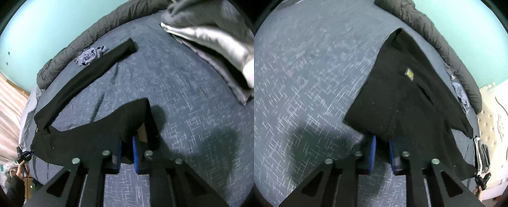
**Which object lies further away from the lens, the spot at [109, 107] or the crumpled blue-grey cloth at pixel [90, 56]?**
The crumpled blue-grey cloth at pixel [90, 56]

**What's the distance to the spot at [86, 115] from the camera position? (Unit: centimeters)**
28.9cm

**Find the depth of the spot at [147, 88]. (Unit: centimeters)**
21.3cm

**Where along the depth axis is the spot at [166, 67], counting from the camera? (Unit: centimeters)**
21.1cm

**does the camera sit more than 40cm from the spot at [145, 68]
(Y/N)**
N

